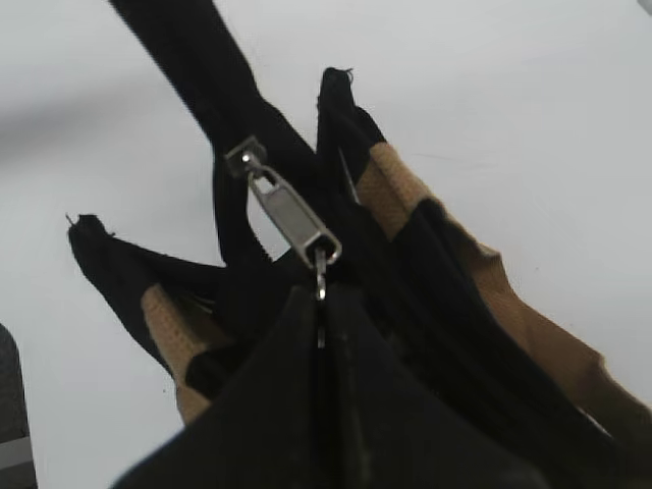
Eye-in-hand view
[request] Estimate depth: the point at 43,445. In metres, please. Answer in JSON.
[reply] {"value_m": 0.300}
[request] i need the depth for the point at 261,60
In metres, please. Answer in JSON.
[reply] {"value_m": 0.426}
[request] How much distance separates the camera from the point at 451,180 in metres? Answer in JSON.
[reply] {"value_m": 0.364}
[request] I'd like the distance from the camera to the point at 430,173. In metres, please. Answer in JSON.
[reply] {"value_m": 0.368}
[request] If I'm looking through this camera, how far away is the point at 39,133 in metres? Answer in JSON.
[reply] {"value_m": 0.405}
